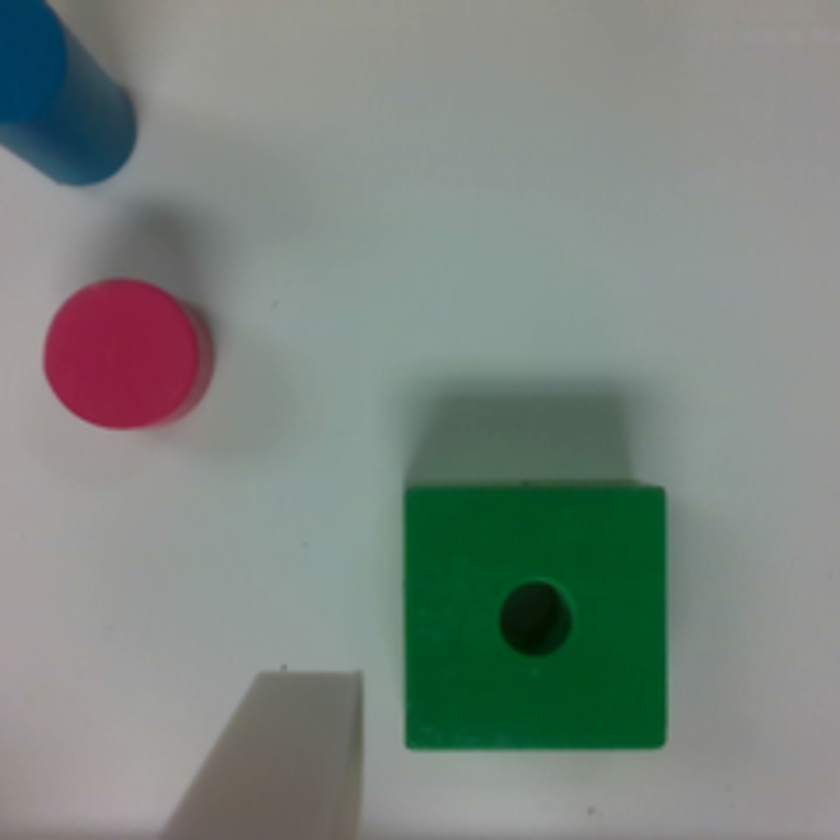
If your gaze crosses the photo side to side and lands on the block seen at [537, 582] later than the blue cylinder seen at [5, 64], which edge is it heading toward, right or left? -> Right.
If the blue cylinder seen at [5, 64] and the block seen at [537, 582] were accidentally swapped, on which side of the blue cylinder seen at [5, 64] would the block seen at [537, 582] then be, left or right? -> Left.
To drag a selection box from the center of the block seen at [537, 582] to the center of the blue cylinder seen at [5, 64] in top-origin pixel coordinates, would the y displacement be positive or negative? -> Negative.
